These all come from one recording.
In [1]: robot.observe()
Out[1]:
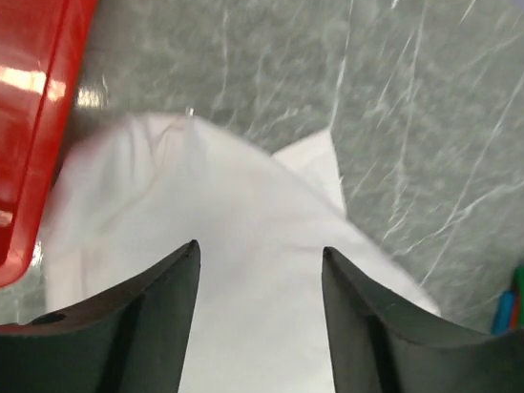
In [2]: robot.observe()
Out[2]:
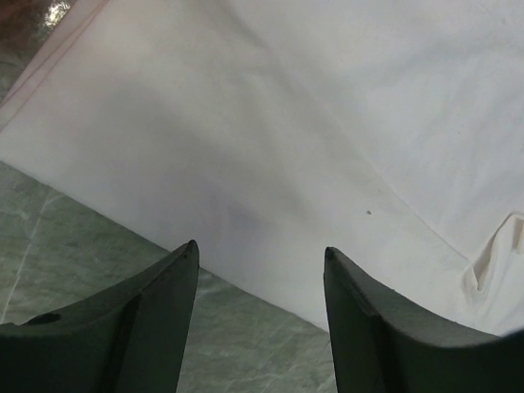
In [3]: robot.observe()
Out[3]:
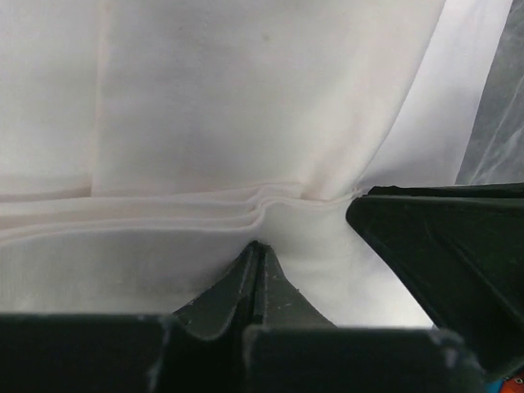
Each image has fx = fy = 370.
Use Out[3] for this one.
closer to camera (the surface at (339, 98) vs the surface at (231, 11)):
The surface at (231, 11)
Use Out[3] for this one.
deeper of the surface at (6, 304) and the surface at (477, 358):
The surface at (477, 358)
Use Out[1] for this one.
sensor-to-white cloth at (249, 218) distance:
0.371 m
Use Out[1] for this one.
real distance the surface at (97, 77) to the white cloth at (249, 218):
0.178 m
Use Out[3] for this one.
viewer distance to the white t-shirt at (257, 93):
0.122 m
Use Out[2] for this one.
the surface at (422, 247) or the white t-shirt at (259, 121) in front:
The white t-shirt at (259, 121)
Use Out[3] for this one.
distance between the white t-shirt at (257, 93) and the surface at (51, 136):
0.060 m
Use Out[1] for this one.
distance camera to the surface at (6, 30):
0.263 m
